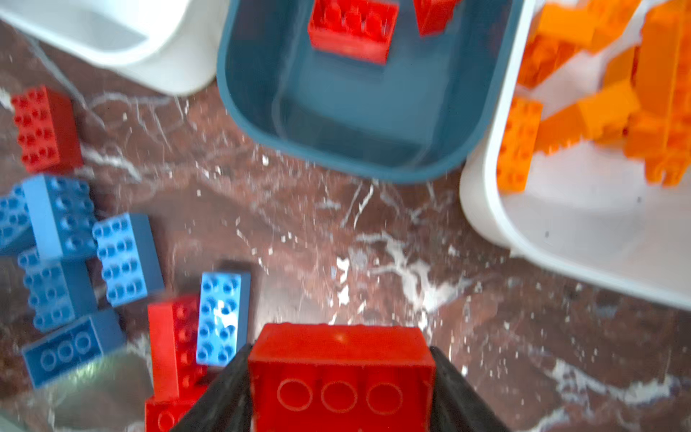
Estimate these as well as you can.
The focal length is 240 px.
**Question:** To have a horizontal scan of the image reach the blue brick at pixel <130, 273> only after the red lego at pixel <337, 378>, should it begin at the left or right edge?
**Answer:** right

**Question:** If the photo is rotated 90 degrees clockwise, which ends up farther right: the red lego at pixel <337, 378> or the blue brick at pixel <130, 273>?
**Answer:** the blue brick

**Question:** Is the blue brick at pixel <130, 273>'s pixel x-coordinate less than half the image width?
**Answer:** yes

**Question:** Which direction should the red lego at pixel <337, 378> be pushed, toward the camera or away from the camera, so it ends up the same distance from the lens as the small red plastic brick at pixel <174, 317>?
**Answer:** away from the camera

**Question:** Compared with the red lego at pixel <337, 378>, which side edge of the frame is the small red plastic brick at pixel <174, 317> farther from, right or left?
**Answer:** right

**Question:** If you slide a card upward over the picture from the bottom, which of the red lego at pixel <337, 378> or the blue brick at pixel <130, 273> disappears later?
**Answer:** the blue brick

